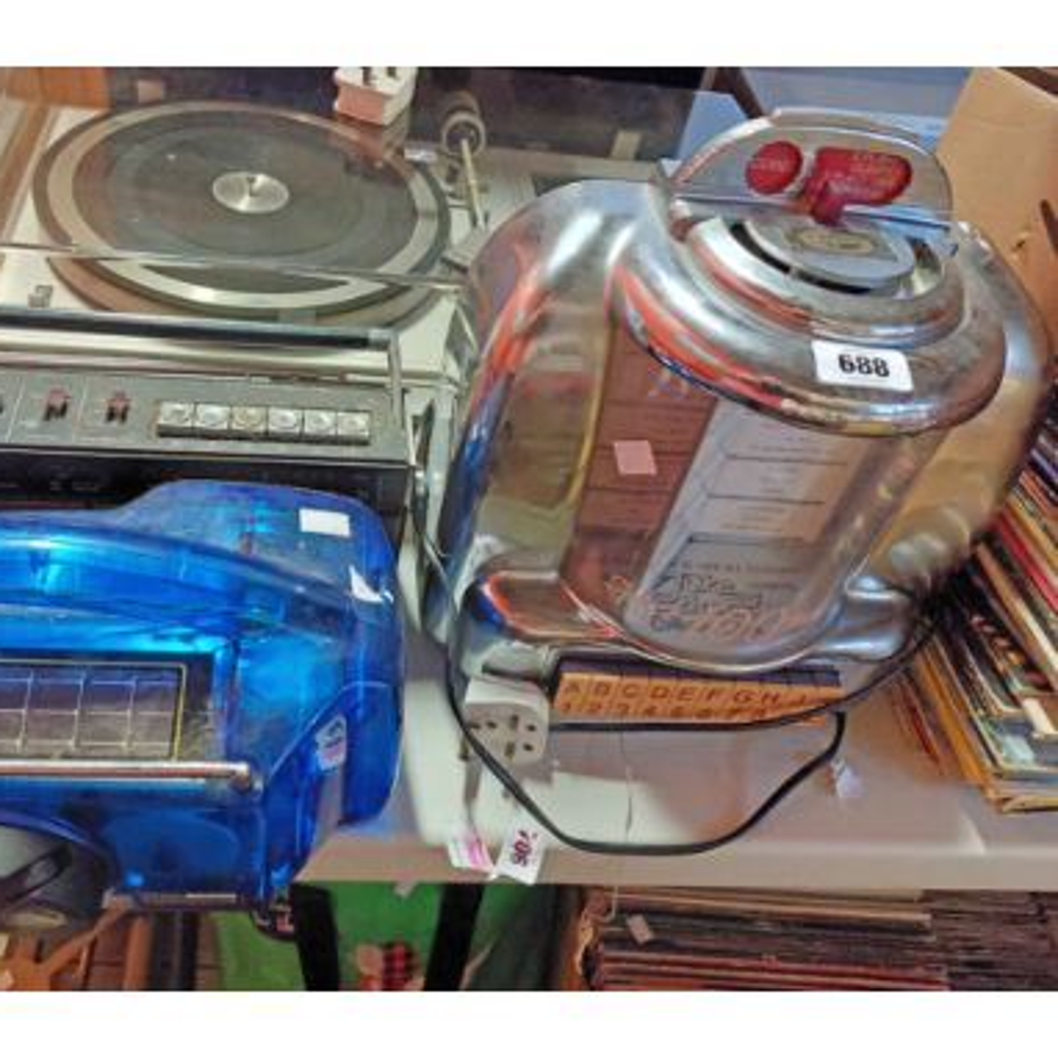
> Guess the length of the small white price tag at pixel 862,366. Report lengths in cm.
Approx. 4.5 cm.
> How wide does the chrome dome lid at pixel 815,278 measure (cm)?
Approx. 18.1 cm.
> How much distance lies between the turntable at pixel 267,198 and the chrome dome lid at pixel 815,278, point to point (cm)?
Approx. 50.2 cm.
